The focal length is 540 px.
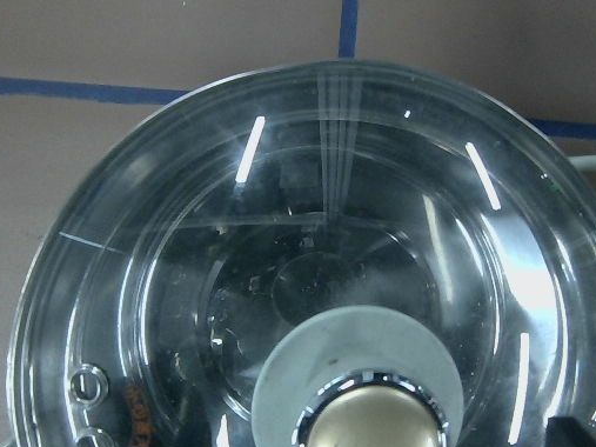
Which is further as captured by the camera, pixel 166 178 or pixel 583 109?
pixel 583 109

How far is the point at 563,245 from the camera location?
8.42 inches

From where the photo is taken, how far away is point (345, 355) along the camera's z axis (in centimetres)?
15.8

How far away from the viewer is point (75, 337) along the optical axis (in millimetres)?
216

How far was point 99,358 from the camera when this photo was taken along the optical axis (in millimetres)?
224

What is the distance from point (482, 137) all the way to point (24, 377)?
0.194 metres

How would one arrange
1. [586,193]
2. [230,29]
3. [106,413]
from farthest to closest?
1. [230,29]
2. [106,413]
3. [586,193]

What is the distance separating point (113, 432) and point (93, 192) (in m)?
0.098

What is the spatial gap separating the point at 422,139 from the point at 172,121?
0.098 metres

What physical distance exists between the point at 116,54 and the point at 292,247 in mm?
156

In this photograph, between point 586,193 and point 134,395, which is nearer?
point 586,193

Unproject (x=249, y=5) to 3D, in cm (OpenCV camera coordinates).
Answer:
(-2.8, -12.7, 32.3)

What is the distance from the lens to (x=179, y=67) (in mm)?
324

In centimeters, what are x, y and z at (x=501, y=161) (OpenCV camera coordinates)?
(8.0, -2.4, 21.1)

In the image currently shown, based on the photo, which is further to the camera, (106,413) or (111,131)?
(111,131)

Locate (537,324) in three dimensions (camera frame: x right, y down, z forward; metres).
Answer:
(0.105, 0.044, 0.231)

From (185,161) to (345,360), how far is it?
10.5cm

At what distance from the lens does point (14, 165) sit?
32.6 cm

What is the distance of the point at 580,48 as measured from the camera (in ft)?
1.089

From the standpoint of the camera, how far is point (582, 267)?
212 mm

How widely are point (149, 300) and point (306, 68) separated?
0.400ft

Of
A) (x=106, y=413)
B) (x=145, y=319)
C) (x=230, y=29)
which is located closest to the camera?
(x=106, y=413)

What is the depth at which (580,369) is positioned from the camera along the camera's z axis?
21.9cm
